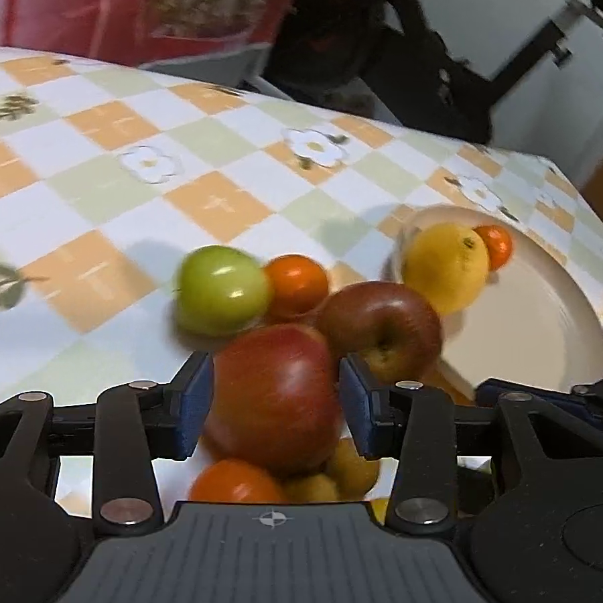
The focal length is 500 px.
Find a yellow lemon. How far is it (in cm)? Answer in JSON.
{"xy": [445, 262], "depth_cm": 28.1}
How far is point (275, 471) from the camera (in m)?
0.188
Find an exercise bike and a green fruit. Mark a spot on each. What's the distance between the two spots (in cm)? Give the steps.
Exercise bike: at (334, 38), depth: about 131.1 cm
Green fruit: at (222, 289), depth: about 23.3 cm
Difference in the image plane: about 62.8 cm
Depth difference = 131.1 - 23.3 = 107.8 cm
Distance = sqrt(difference in the image plane^2 + depth difference^2) = sqrt(62.8^2 + 107.8^2) = 124.8 cm
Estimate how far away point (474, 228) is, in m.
0.360
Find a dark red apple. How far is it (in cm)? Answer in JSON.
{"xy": [275, 413], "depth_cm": 18.3}
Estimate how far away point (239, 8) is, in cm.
111.9
